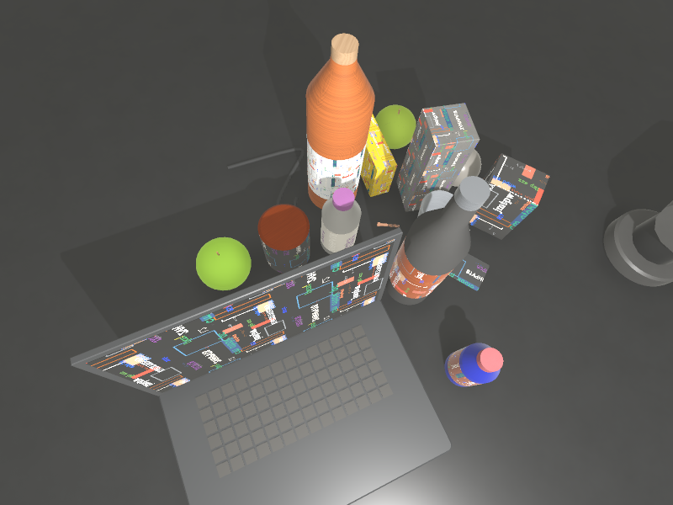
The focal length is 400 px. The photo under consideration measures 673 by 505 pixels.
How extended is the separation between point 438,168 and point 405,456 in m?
0.41

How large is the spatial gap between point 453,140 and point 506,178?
122 millimetres

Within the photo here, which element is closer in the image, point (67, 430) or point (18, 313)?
point (67, 430)

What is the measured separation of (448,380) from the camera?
2.024 feet

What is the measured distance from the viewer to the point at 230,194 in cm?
71.6

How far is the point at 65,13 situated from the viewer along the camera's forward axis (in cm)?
85.4

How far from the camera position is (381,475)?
0.55m

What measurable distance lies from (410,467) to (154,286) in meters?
0.47

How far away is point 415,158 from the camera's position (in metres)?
0.62

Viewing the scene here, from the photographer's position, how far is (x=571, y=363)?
637 millimetres

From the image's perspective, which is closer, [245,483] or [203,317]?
[203,317]

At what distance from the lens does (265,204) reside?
0.71 m

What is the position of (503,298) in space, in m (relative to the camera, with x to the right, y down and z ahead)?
(0.277, 0.076, 0.671)

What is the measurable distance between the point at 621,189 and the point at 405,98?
44.5 cm

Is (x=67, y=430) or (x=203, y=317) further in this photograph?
(x=67, y=430)

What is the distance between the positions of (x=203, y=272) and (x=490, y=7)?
0.88 m

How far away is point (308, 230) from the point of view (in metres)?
0.58

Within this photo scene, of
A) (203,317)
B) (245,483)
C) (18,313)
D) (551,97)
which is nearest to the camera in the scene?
(203,317)

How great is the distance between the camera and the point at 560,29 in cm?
91.7

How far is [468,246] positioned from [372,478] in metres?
0.34

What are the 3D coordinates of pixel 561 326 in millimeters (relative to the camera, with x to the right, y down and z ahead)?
(367, 120, 659)

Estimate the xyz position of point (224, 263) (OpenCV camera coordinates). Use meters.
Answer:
(-0.164, 0.017, 0.590)

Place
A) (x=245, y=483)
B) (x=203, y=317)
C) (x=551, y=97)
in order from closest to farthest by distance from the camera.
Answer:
(x=203, y=317) < (x=245, y=483) < (x=551, y=97)
